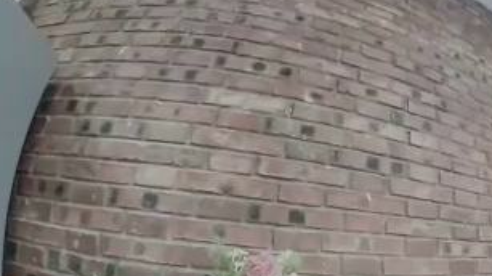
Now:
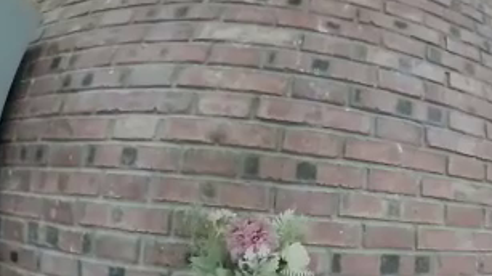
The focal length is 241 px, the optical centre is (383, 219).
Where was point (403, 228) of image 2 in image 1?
[372, 259]
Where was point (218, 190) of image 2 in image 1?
[228, 231]
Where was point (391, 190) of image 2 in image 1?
[363, 229]
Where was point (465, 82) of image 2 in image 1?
[423, 139]
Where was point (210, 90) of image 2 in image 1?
[219, 149]
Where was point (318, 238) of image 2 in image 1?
[306, 268]
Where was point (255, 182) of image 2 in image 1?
[257, 225]
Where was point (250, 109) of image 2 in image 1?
[253, 167]
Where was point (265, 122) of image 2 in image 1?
[264, 178]
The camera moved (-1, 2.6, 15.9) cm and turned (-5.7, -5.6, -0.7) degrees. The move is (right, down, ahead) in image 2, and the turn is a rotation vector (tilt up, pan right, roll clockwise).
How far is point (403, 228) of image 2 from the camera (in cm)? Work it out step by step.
In image 1: (372, 259)
Lens distortion: small
Corrected for the turn = (372, 259) rotated by (5.7, 5.6, 0.7) degrees = (395, 235)
Disparity in x = 395 - 403 = -8 px, too small to triangulate
Depth ≈ 52.9 cm
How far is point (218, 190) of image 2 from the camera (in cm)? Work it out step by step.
In image 1: (228, 231)
Lens distortion: too large to triangulate
Depth ≈ 40.8 cm
